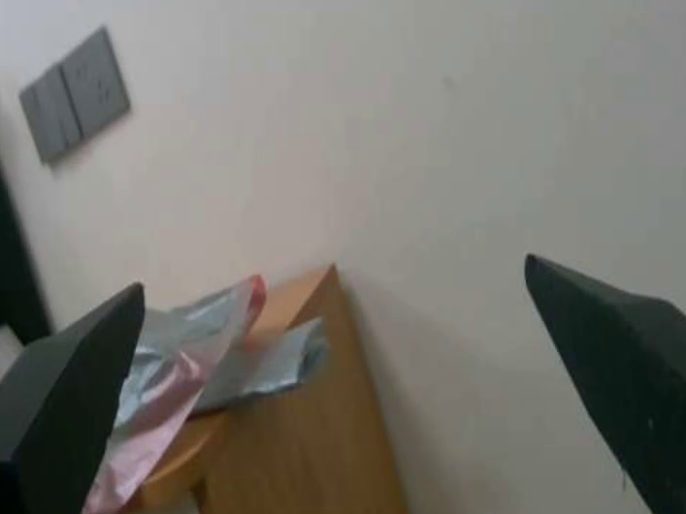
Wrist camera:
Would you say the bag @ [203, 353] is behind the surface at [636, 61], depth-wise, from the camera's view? no
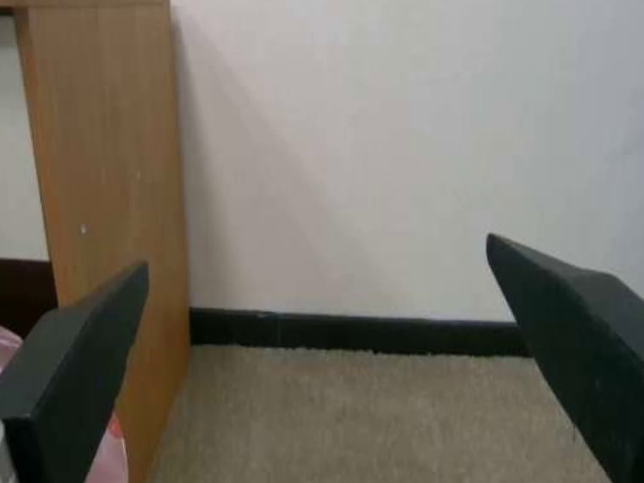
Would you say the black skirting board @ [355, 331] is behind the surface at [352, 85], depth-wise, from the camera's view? yes
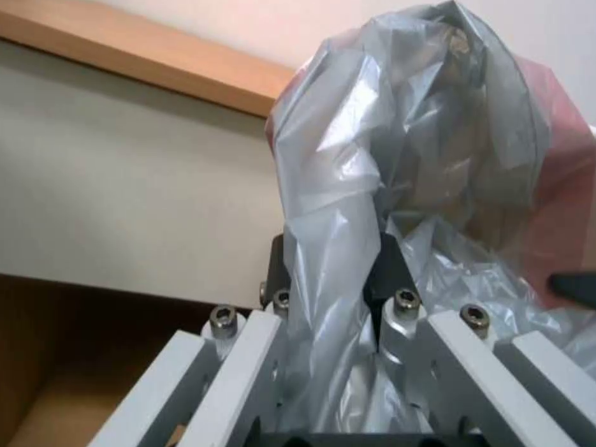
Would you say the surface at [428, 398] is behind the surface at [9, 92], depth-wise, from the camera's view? no
